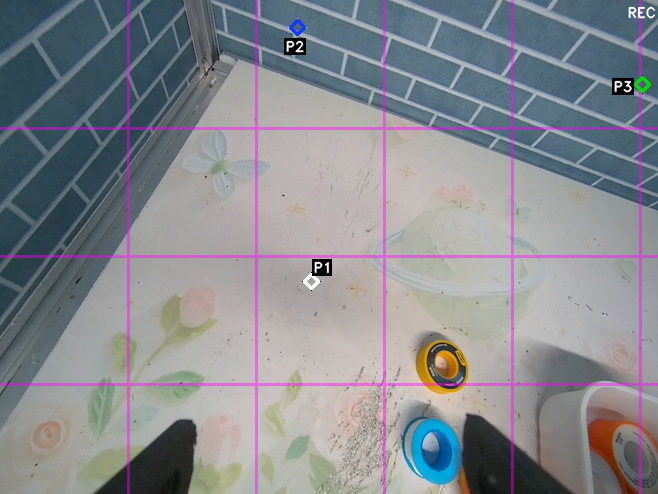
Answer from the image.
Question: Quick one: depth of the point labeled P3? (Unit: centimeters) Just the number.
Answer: 42.3

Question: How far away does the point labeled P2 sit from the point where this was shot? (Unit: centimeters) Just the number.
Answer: 49.0

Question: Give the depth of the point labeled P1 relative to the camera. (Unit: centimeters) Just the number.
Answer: 34.9

